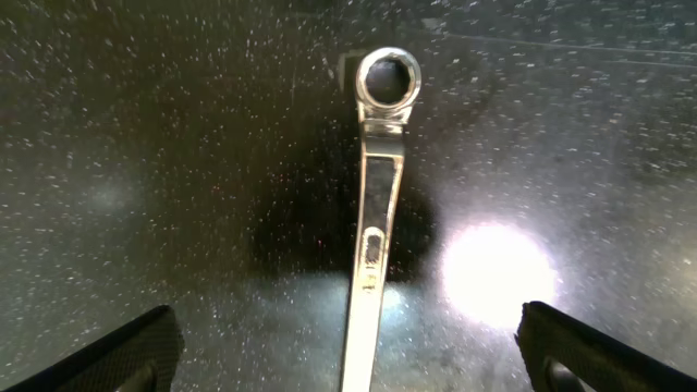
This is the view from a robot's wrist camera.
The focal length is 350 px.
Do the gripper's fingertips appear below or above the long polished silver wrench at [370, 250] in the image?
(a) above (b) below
b
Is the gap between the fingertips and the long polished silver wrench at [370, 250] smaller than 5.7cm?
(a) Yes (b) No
a
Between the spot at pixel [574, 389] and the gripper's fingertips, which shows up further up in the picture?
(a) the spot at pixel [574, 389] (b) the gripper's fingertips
b
